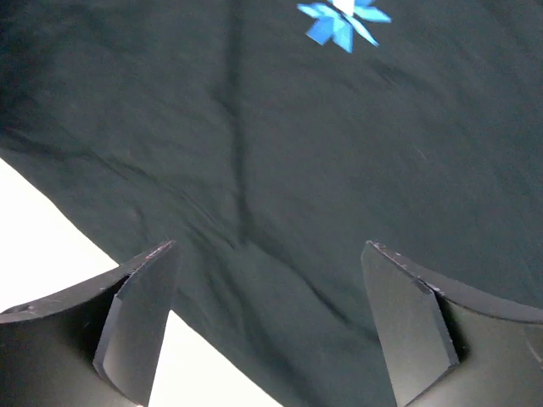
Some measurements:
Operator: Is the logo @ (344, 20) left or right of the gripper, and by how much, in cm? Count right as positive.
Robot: 5.1
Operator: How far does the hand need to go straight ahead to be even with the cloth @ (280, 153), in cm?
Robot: 10.2
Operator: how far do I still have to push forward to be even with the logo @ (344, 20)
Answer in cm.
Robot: 16.1
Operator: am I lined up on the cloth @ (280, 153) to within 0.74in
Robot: No
